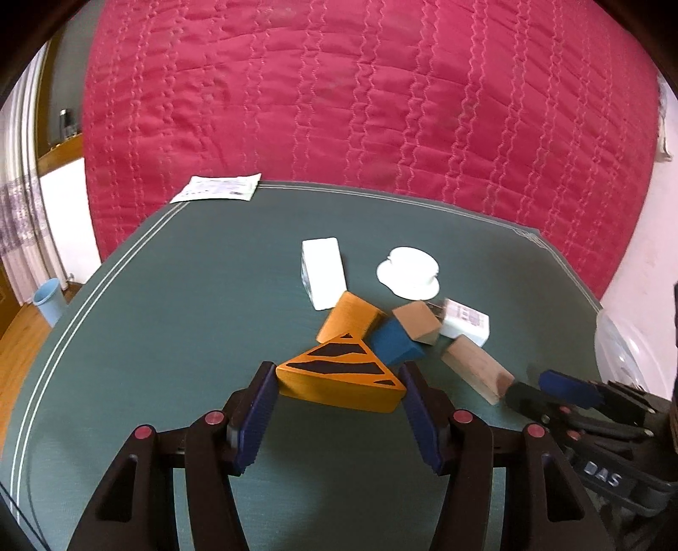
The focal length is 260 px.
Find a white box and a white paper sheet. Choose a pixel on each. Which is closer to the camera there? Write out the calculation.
White box: at (323, 278), depth ≈ 22.0 cm
White paper sheet: at (241, 188), depth ≈ 40.0 cm
Comparison: 22.0 < 40.0
Closer: white box
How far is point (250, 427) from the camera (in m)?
0.073
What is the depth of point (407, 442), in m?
0.141
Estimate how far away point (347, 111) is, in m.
0.382
